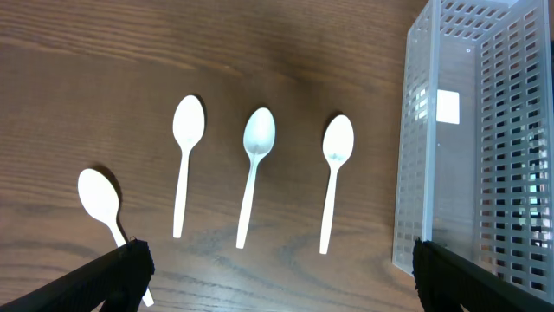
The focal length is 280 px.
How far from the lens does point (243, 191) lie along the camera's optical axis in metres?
0.339

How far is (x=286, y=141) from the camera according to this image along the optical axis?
353 millimetres

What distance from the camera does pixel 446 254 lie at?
0.259 feet

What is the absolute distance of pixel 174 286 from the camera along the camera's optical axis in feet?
1.036

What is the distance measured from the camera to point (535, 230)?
0.915 ft

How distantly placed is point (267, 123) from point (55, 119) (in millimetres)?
258

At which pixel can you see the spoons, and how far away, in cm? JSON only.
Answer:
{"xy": [259, 135], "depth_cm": 33.9}

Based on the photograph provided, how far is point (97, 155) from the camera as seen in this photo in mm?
335

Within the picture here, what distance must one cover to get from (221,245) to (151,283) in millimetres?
87

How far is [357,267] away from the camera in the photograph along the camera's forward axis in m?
0.332

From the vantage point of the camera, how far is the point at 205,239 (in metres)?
0.327

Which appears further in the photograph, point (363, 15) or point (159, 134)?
point (363, 15)

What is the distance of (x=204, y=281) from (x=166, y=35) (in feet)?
1.021

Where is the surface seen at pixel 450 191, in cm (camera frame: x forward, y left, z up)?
(35.4, -21.8, -4.4)

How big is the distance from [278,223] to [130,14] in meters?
0.335

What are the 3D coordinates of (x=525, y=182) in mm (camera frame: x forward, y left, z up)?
(294, -260, -28)

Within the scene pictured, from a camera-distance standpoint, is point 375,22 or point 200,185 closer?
point 200,185
